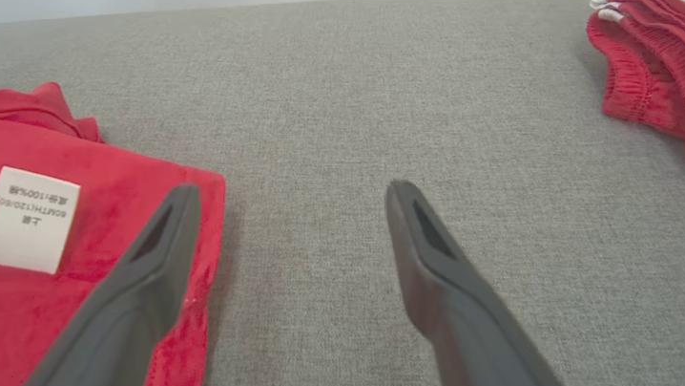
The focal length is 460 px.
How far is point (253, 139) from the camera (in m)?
0.261
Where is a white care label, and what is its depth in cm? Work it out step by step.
Pixel: (27, 223)
Endpoints: (14, 267), (39, 174)
Apparent size = sqrt((39 - 14)**2 + (267 - 174)**2) = 96 px
Actual size ~ 3.3 cm
Distance from the camera = focal length * actual size / apparent size = 460 * 3.3 / 96 = 15.8 cm
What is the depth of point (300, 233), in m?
0.214
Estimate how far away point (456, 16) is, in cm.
37.6
